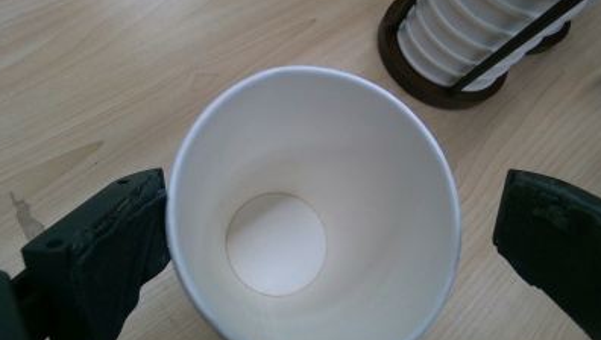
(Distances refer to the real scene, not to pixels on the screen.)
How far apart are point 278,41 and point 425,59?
4.17 inches

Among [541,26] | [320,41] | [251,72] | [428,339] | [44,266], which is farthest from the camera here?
[320,41]

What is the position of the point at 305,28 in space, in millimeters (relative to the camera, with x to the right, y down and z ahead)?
(4, -109, 253)

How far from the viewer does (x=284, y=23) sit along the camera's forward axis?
250mm

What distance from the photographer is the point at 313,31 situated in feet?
0.830

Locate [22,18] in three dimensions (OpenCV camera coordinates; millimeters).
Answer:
(-181, -98, 210)

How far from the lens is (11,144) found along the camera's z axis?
0.185m

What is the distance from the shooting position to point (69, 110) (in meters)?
0.197

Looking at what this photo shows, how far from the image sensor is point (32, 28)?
21.0 centimetres

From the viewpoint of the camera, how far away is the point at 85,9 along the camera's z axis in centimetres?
22.1

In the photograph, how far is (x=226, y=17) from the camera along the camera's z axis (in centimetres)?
24.1

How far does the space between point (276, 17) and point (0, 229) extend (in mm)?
219

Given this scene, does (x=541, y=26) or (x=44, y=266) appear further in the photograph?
(x=541, y=26)

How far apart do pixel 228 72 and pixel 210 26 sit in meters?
0.040

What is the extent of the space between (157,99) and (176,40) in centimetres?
4.8

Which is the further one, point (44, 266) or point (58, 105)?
point (58, 105)

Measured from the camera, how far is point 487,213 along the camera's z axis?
0.755 ft

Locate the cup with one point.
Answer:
[314,220]
